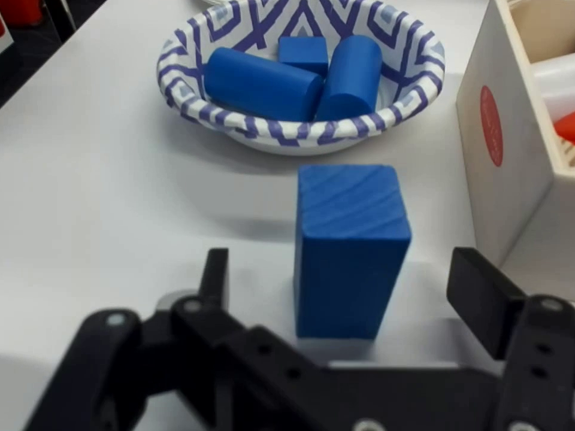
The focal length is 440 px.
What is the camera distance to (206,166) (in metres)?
0.231

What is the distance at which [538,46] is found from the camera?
23.7 centimetres

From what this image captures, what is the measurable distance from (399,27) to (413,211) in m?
0.119

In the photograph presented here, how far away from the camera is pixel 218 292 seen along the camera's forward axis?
0.418ft

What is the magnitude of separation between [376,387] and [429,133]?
0.189 m

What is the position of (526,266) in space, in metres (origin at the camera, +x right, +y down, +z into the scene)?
(0.088, 0.019, 0.170)

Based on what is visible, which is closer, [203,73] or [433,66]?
[433,66]

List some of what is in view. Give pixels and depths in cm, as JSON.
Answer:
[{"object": "patterned bowl", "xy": [283, 129], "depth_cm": 19.0}]

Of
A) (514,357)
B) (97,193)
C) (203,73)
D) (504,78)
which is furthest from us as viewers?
(203,73)

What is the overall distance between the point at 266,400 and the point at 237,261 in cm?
11.1

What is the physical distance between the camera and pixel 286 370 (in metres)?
0.086

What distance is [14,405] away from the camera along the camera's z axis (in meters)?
0.147

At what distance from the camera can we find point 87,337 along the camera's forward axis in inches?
3.91

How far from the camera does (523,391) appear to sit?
0.081m

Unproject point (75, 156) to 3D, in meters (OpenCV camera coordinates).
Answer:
(-0.117, -0.032, 0.234)

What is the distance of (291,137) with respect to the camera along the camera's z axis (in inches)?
7.50

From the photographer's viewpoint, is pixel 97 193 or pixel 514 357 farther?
pixel 97 193

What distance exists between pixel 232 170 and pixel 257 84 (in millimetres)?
50
